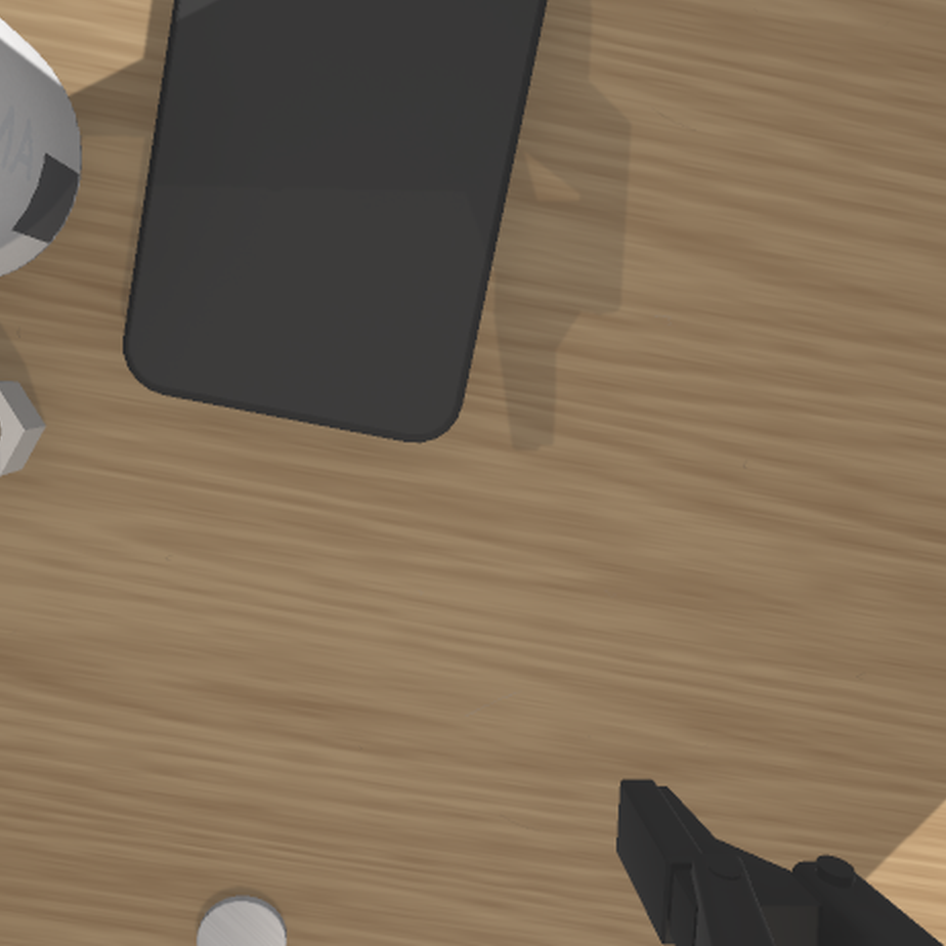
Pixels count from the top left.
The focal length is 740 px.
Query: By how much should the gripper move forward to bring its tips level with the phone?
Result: approximately 3.9 centimeters
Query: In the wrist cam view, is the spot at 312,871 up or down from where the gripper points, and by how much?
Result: 4.6 centimeters down
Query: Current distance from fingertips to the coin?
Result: approximately 7.7 centimeters
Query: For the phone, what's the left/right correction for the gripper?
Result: 0.2 centimeters to the right
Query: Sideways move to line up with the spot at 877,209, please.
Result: 11.9 centimeters to the right
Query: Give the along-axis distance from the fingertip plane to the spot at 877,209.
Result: approximately 4.8 centimeters
